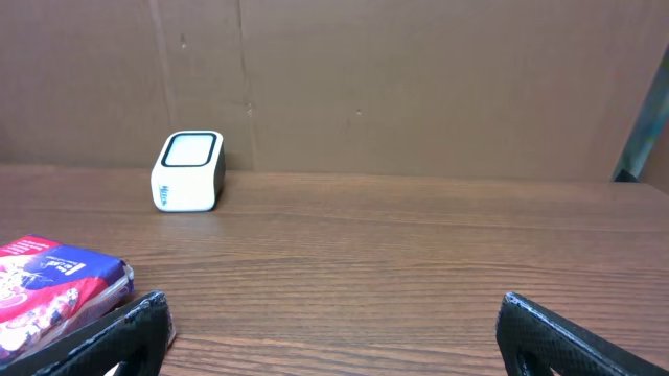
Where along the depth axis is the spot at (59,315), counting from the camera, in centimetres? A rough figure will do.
26

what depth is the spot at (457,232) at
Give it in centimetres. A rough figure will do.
47

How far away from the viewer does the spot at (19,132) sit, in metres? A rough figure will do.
0.64

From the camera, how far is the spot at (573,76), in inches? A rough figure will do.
22

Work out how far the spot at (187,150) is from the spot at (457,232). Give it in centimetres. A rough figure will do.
41

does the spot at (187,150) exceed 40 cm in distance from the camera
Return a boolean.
True

